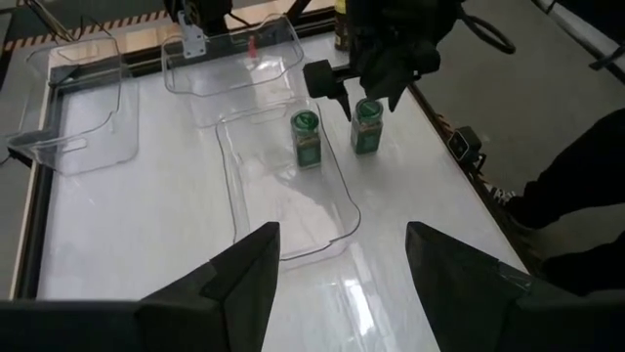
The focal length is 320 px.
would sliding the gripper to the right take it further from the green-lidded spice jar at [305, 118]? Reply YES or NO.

YES

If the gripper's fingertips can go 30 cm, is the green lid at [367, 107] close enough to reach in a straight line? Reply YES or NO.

NO

